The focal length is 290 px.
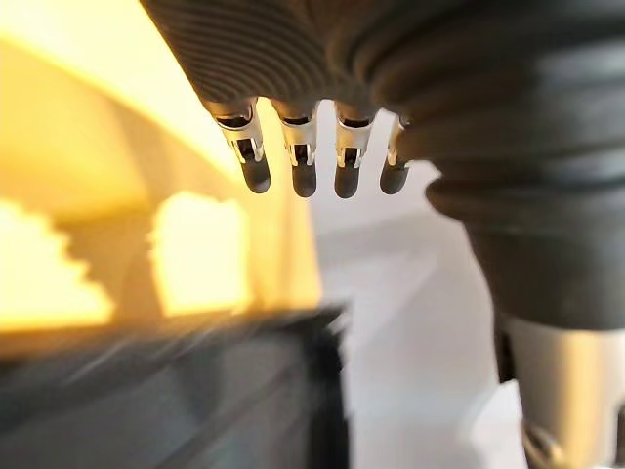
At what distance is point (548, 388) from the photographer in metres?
0.063

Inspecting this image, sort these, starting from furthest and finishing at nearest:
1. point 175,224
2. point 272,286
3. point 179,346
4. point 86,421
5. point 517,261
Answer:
point 272,286
point 175,224
point 179,346
point 86,421
point 517,261

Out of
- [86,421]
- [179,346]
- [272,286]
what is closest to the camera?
[86,421]

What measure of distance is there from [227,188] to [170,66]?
6.6cm

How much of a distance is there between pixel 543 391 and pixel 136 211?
0.476ft

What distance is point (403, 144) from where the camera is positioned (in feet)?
0.230

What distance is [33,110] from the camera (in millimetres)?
93

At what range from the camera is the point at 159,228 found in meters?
0.132

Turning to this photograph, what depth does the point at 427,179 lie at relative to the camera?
2.100 feet

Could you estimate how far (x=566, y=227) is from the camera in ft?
0.168

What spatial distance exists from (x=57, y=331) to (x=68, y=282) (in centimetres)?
1.6

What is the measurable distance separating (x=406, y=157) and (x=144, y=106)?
123 millimetres

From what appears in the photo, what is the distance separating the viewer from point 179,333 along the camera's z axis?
0.375 feet

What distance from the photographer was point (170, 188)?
5.50 inches

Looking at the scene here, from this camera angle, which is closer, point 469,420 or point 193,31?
point 193,31

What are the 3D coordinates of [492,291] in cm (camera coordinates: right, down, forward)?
(4.0, 1.1, 6.9)

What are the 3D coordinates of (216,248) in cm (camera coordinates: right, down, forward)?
(-6.0, 0.3, 16.5)

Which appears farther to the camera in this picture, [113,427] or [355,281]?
[355,281]

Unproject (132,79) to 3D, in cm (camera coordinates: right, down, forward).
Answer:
(-8.2, -7.0, 12.6)

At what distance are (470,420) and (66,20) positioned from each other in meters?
0.754

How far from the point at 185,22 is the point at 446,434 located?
0.732 meters

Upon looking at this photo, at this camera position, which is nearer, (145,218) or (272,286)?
(145,218)

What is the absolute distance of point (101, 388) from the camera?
84 millimetres
